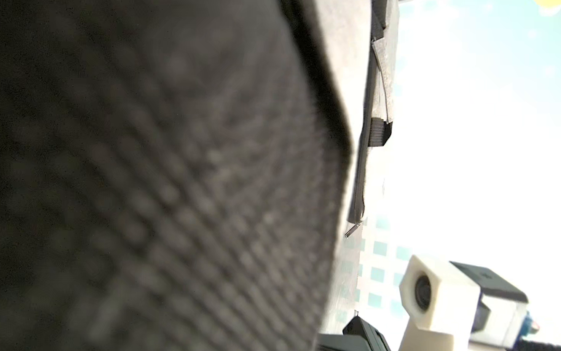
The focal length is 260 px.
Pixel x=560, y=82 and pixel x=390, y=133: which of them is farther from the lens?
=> Pixel x=560, y=82.
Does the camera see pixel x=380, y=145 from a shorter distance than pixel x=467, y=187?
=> Yes.
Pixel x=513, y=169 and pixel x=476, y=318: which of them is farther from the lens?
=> Pixel x=513, y=169.
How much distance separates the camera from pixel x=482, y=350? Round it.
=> ~5in.
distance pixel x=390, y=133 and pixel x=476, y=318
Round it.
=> ~12in.
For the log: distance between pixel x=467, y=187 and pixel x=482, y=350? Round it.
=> ~21in.
